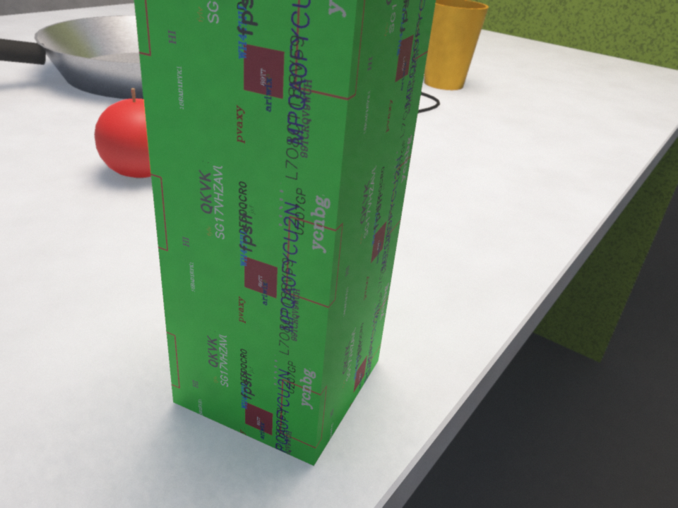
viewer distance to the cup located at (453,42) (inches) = 28.1
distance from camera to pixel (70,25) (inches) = 28.0
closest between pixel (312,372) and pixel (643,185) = pixel (312,372)
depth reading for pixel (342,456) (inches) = 9.9
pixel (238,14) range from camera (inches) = 6.5
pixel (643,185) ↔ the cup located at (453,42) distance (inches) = 22.4
